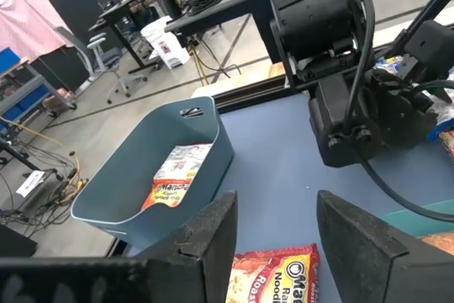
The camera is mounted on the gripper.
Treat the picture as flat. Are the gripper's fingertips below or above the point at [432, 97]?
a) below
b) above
a
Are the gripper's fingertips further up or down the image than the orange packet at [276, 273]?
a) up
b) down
a
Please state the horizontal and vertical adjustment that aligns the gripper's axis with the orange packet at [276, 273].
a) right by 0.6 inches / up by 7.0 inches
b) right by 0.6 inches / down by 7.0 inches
b
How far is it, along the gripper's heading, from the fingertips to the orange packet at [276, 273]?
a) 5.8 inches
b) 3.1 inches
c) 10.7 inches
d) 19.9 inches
a
